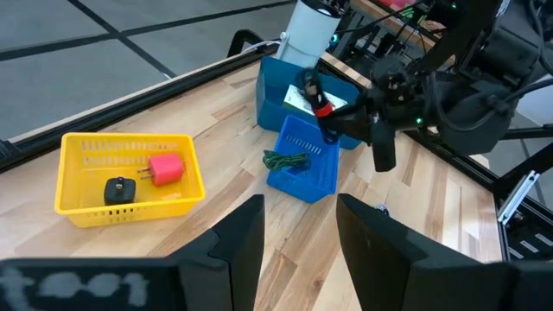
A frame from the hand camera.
how far forward along the gripper's axis is the red block relative to the finger tips
I need it in inches. Roughly is fine.
=> 10 in
Tell me the sideways distance I'd have to cover to line up with the red block. I need it in inches. Roughly is fine.
=> 6 in to the left
